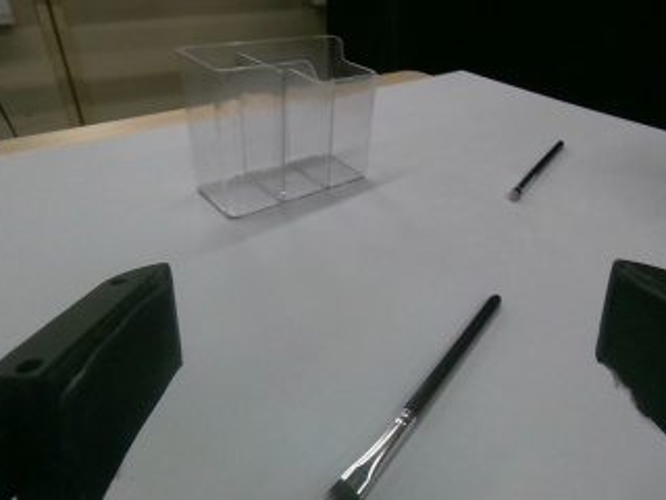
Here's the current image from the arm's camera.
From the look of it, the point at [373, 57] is 1487 mm from the camera.
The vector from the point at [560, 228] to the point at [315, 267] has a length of 189 mm.
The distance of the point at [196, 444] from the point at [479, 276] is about 186 mm.
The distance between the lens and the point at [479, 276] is 278 mm.
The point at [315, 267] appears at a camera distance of 277 mm.
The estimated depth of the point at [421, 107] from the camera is 541 mm.
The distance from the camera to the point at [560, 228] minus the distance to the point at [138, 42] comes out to -1071 mm.
